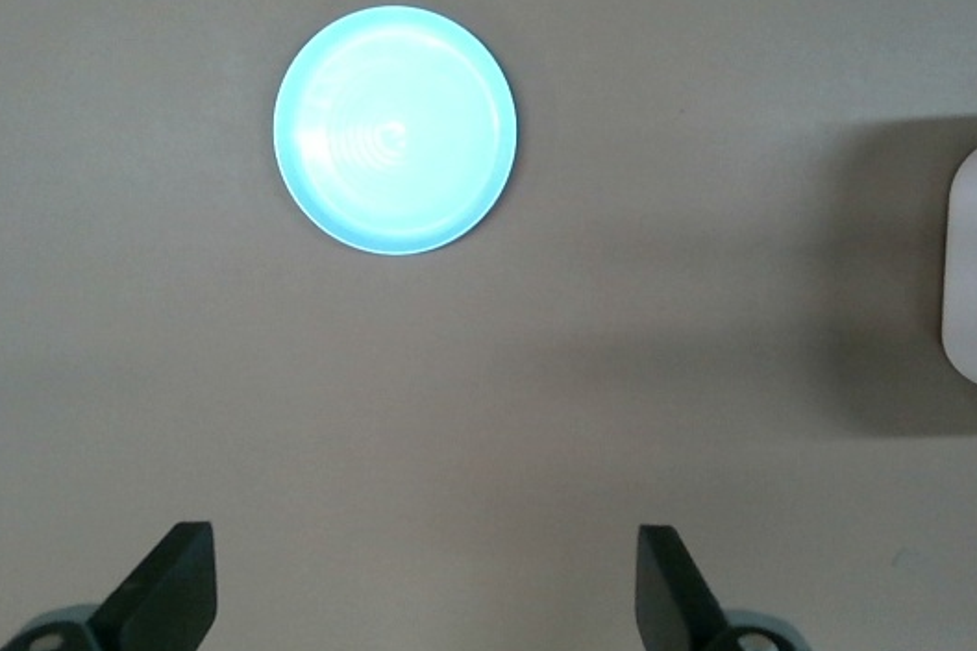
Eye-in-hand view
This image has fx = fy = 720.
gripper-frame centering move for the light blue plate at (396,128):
Left 48 mm, then up 156 mm.
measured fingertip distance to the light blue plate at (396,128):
440 mm.
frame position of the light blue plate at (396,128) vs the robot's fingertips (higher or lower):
Higher.
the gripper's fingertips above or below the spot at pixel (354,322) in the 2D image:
Below.
